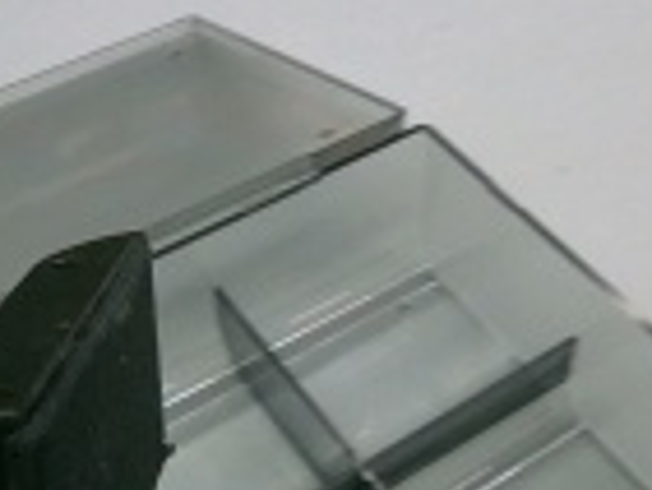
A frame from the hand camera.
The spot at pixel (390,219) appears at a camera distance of 26.3 centimetres.
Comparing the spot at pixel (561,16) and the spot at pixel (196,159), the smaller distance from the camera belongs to the spot at pixel (196,159).
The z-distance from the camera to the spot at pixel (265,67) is 32.7 centimetres.
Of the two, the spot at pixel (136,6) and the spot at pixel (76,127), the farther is the spot at pixel (136,6).
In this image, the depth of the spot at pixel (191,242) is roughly 22.9 centimetres.
